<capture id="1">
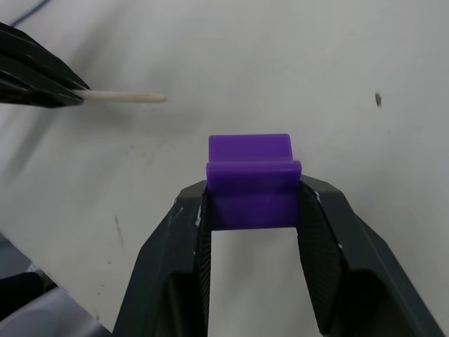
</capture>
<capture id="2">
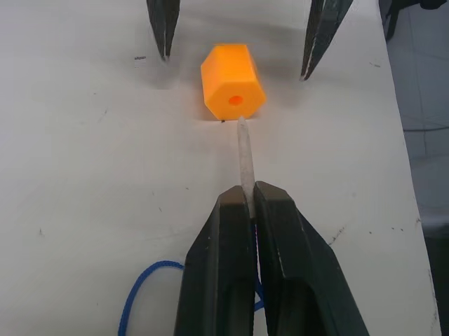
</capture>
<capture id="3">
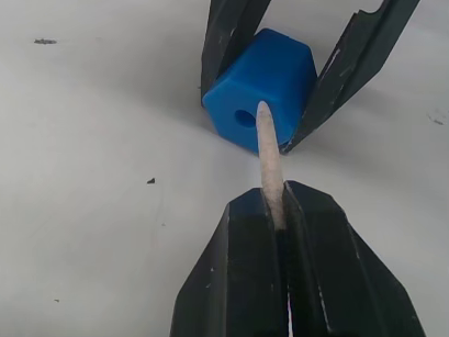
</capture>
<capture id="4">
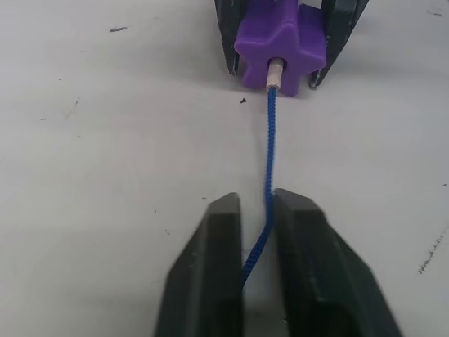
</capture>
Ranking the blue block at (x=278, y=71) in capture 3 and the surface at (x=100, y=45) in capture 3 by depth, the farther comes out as the surface at (x=100, y=45) in capture 3.
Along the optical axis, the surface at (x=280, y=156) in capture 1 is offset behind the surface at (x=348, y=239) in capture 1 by 3.3 cm.
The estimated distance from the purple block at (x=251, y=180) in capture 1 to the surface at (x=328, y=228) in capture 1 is 2.8 cm.
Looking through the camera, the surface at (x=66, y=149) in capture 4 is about 10.9 cm away.
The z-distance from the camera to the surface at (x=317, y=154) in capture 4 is 11.0 cm.
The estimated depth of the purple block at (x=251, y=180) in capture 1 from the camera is 8.5 cm.
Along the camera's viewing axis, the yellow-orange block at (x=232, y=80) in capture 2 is 12.8 cm out.
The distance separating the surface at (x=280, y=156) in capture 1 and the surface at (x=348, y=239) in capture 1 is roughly 4.0 cm.
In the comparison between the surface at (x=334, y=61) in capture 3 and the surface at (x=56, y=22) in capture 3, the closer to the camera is the surface at (x=334, y=61) in capture 3.
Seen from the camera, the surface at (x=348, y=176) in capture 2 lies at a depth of 13.7 cm.
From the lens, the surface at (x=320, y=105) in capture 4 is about 12.3 cm away.
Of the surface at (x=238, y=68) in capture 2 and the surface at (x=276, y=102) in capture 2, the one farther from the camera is the surface at (x=276, y=102) in capture 2.
